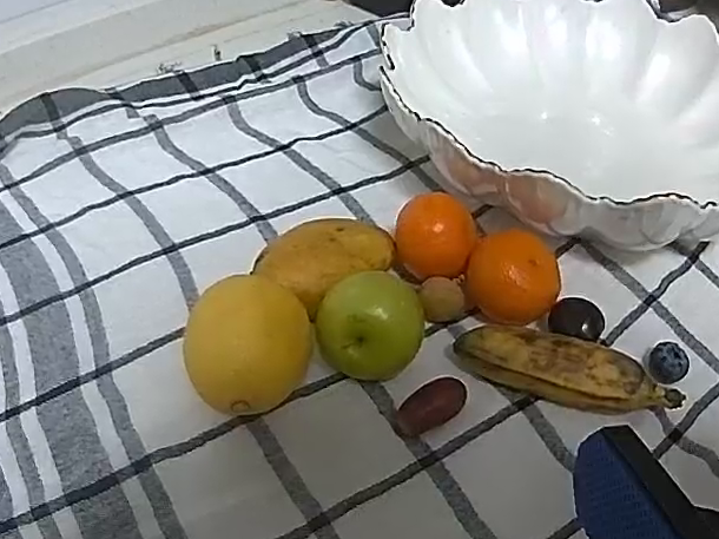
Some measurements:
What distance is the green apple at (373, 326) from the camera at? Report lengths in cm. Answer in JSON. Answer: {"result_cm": 30.5}
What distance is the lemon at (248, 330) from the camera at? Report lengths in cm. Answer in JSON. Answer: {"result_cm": 29.1}
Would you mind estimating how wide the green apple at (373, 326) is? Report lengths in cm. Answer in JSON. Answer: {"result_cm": 4.7}
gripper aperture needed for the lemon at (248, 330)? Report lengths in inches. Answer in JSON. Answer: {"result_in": 2.1}
